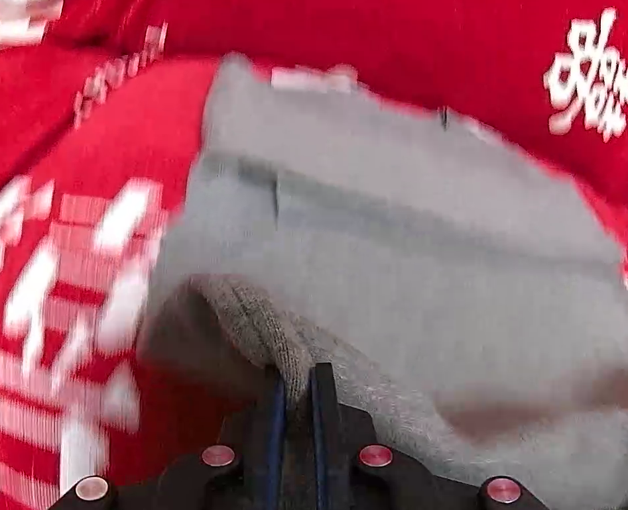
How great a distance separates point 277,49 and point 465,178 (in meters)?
0.276

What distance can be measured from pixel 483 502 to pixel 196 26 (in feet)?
1.736

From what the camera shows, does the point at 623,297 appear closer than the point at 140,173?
No

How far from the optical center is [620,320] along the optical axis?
29.6 cm

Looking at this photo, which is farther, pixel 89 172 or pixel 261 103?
pixel 261 103

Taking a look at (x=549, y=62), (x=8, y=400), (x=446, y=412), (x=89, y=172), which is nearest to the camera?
(x=8, y=400)

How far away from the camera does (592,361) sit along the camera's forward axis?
0.256 metres

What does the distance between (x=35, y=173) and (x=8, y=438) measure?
201 millimetres

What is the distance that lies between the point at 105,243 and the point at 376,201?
17.9cm

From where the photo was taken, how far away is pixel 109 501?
2.32 inches

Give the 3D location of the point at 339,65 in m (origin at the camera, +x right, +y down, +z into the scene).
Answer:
(0.034, -0.238, 0.473)

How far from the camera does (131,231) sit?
22.7 centimetres

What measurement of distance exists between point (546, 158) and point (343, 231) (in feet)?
1.526

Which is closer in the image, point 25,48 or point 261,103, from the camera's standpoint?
point 261,103

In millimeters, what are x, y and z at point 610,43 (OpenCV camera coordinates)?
(433, -312, 419)

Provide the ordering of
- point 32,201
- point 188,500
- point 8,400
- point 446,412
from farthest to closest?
point 32,201, point 446,412, point 8,400, point 188,500

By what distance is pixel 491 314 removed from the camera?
0.255 meters

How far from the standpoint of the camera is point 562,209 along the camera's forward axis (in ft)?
1.249

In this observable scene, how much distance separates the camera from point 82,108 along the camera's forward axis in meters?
0.337

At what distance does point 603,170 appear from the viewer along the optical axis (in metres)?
0.551

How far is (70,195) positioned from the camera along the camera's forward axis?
0.789 ft

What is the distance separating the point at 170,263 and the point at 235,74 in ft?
0.680

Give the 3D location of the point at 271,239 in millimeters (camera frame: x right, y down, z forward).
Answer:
(-25, -9, 242)
